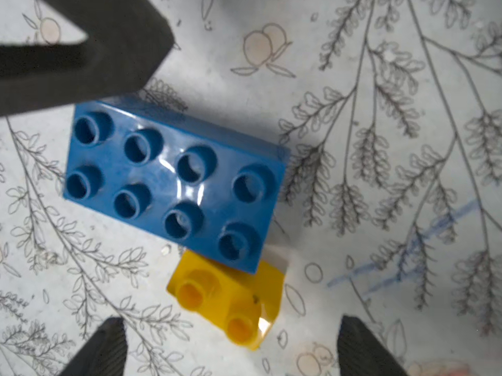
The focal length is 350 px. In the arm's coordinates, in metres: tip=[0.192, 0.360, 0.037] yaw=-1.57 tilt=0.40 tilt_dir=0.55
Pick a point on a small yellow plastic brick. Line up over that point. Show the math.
Small yellow plastic brick: pixel (212, 284)
Spot straight below the gripper: (234, 331)
Gap right in the image ≈ -0.008 m
Gap up in the image ≈ 0.010 m
Image right, in the arm's axes = (cos(yaw), sin(yaw)) = (cos(-1.57), sin(-1.57)) = (0.001, -1.000)
Image up, in the arm's axes = (-sin(yaw), cos(yaw)) = (1.000, 0.001)
Move = gap right × image right + gap up × image up = -0.008 × (0.001, -1.000) + 0.010 × (1.000, 0.001) = (0.010, 0.008) m
Goal = tip + move = (0.192, 0.360) + (0.010, 0.008) = (0.202, 0.368) m
Distance to move = √(0.010² + 0.008²) = 0.013 m
Lined up to begin with (within 0.02 m)? 0.013 < 0.02, so yes
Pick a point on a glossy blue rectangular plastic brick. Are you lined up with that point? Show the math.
Glossy blue rectangular plastic brick: pixel (175, 183)
Spot straight below the gripper: (234, 331)
Gap right in the image ≈ -0.018 m
Gap up in the image ≈ 0.037 m
Image right, in the arm's axes = (cos(yaw), sin(yaw)) = (cos(-1.57), sin(-1.57)) = (0.001, -1.000)
Image up, in the arm's axes = (-sin(yaw), cos(yaw)) = (1.000, 0.001)
Move = gap right × image right + gap up × image up = -0.018 × (0.001, -1.000) + 0.037 × (1.000, 0.001) = (0.037, 0.018) m
Goal = tip + move = (0.192, 0.360) + (0.037, 0.018) = (0.229, 0.378) m
Distance to move = √(0.037² + 0.018²) = 0.041 m
Lined up (within 0.02 m)? 0.041 ≥ 0.02, so no
